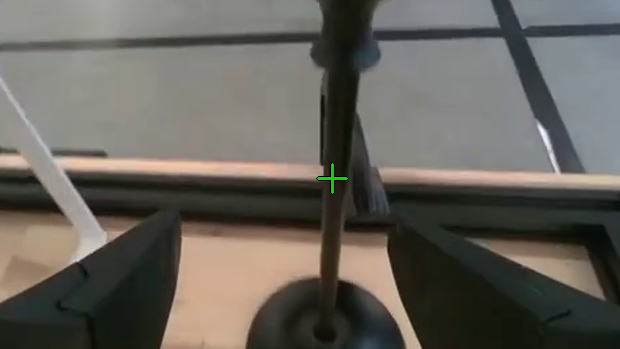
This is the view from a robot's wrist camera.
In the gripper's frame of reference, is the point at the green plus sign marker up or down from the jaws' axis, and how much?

up by 1.7 centimetres

